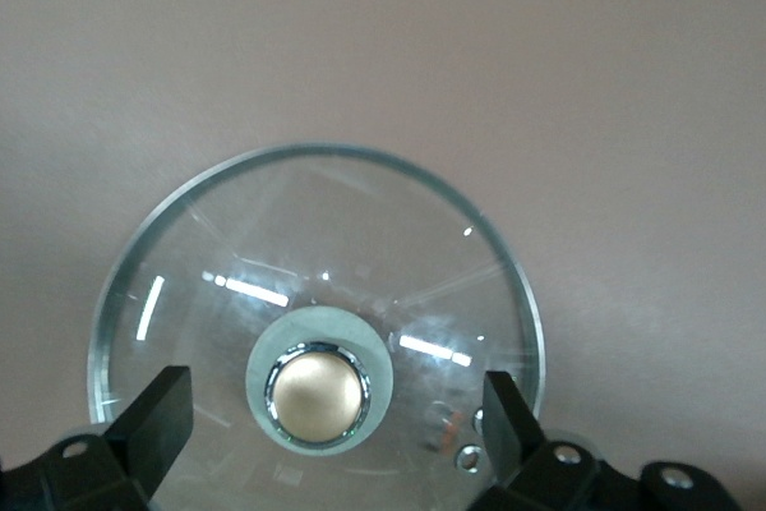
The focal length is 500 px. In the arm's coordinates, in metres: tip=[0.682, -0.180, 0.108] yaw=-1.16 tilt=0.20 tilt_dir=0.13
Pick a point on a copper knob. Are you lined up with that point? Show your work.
Copper knob: at (318, 395)
Going straight down, the gripper lands at: (339, 369)
Gap right in the picture ≈ -0.009 m
Gap up in the picture ≈ -0.010 m
Picture right, in the arm's axes = (cos(yaw), sin(yaw)) = (cos(-1.16), sin(-1.16)) = (0.399, -0.917)
Picture up, in the arm's axes = (-sin(yaw), cos(yaw)) = (0.917, 0.399)
Move = gap right × picture right + gap up × picture up = -0.009 × (0.399, -0.917) + (-0.010) × (0.917, 0.399) = (-0.013, 0.004) m
Target = tip + move = (0.682, -0.180) + (-0.013, 0.004) = (0.669, -0.176) m
Length of the move = √((-0.013)² + 0.004²) = 0.014 m
Lined up (within 0.02 m)? 0.014 < 0.02, so yes
